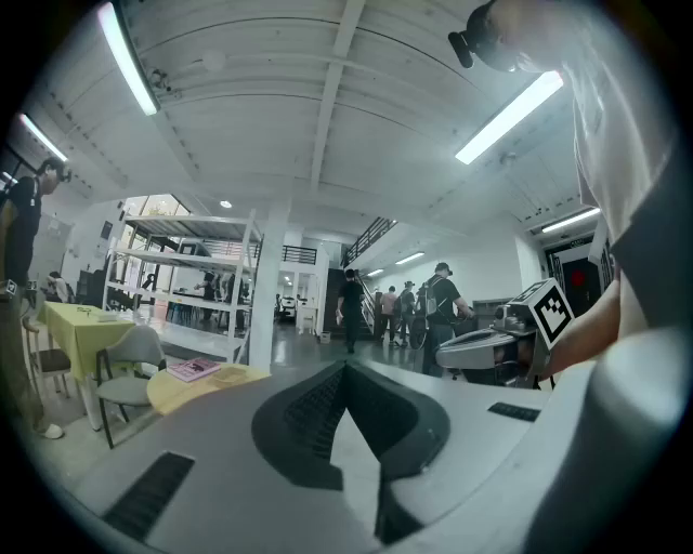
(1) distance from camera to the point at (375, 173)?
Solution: 2.01 meters
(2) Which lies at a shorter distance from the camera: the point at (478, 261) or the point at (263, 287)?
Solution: the point at (263, 287)
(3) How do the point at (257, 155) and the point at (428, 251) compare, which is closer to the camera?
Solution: the point at (257, 155)
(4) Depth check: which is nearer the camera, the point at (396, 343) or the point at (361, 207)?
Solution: the point at (361, 207)
